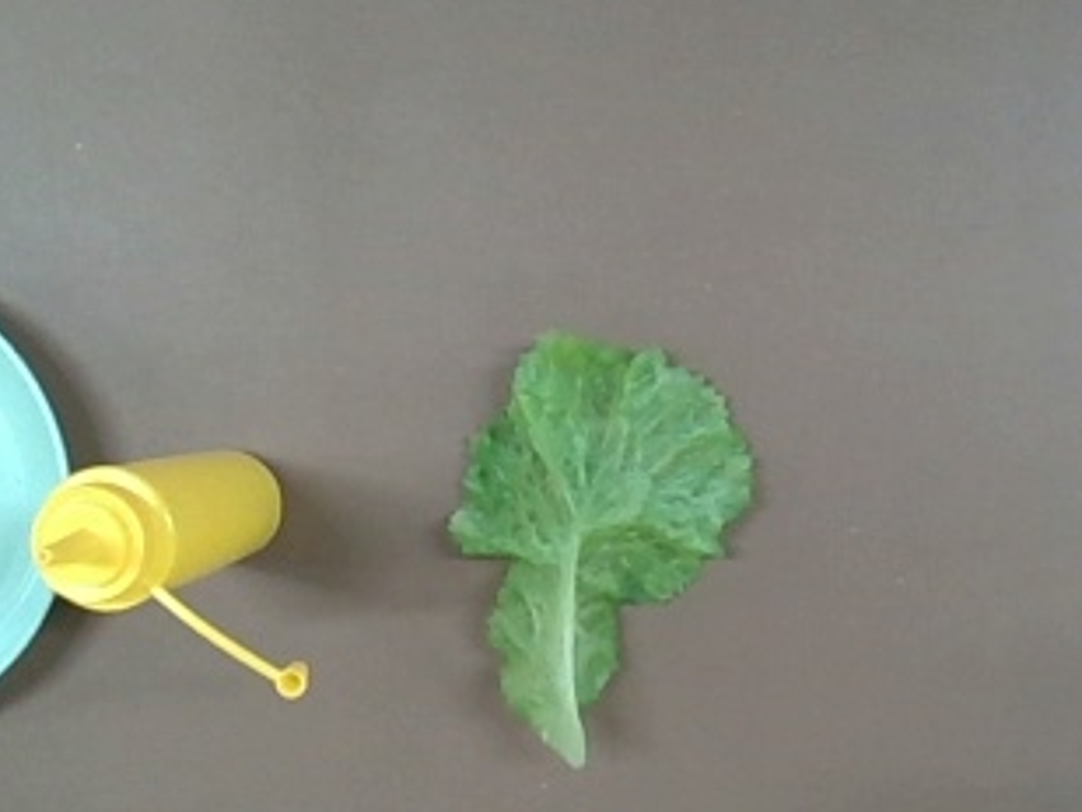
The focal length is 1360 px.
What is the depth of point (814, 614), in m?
0.57
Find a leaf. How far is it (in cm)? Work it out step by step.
Position in the image: (611, 481)
Endpoints: (493, 648), (680, 368)
Apparent span = √((680 − 493)² + (648 − 368)²) = 337 px
Real span ≈ 13.9 cm
Depth = focal length × real span / apparent span = 1360 × 13.9 / 337 = 56.1 cm
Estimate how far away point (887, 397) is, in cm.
56.1
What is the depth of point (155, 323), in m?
0.58
